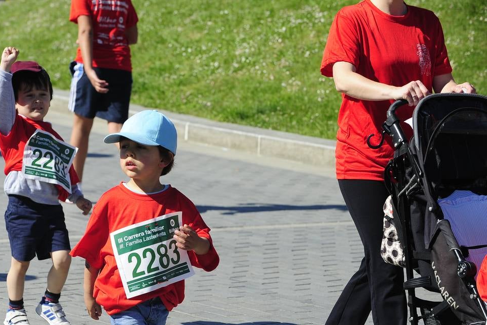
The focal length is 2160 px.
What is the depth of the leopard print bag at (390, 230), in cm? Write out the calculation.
Endpoints: (388, 196), (399, 266)
Physical size ≈ 29.9 cm
Apparent size = √((399 − 388)² + (266 − 196)²) = 71 px
Depth = focal length × physical size ÷ apparent size = 2160 × 29.9 ÷ 71 = 909.6 cm
